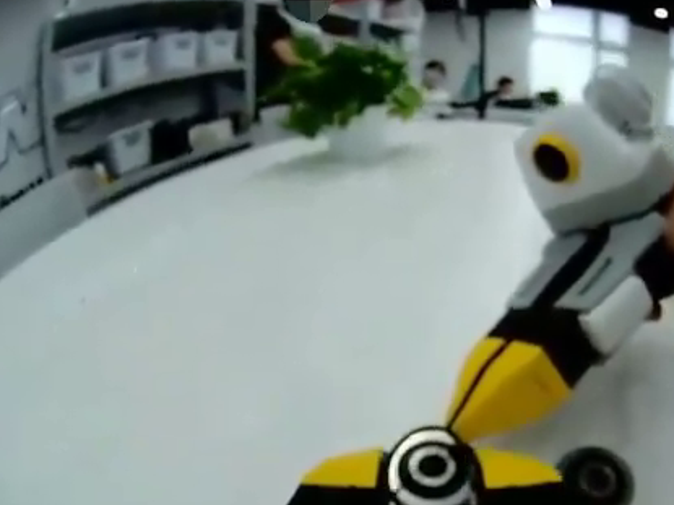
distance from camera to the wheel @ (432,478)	11.6 cm.
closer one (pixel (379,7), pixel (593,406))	Pixel (593,406).
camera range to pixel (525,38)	353.9 cm.
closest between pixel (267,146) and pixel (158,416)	Pixel (158,416).
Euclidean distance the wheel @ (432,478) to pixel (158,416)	18.0 cm.
